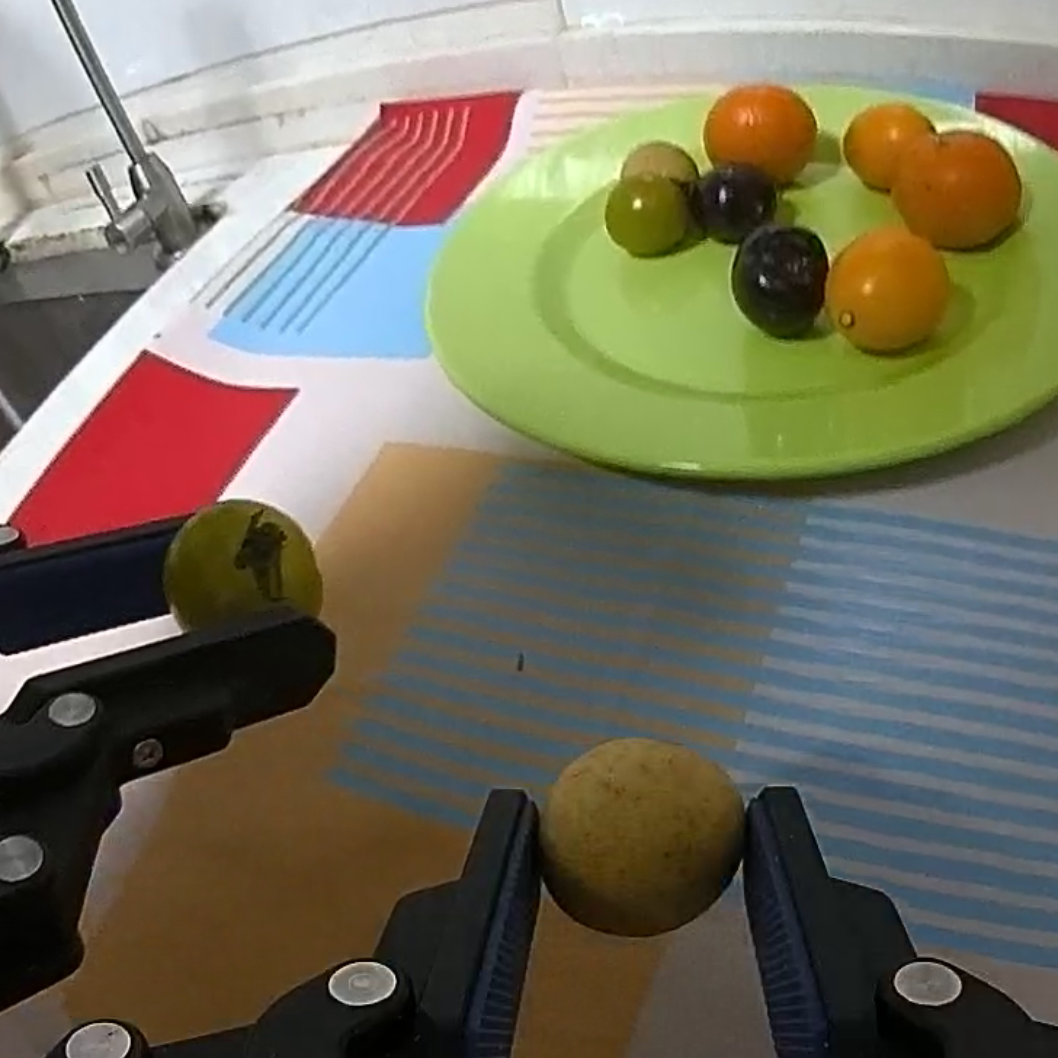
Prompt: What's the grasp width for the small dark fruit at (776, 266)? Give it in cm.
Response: Somewhere near 2.5 centimetres.

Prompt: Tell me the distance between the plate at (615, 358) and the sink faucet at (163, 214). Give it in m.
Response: About 0.323 metres apart.

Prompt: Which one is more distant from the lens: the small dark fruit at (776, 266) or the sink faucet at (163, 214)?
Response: My answer is the sink faucet.

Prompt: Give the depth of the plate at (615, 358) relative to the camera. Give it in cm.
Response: Depth: 25.1 centimetres.

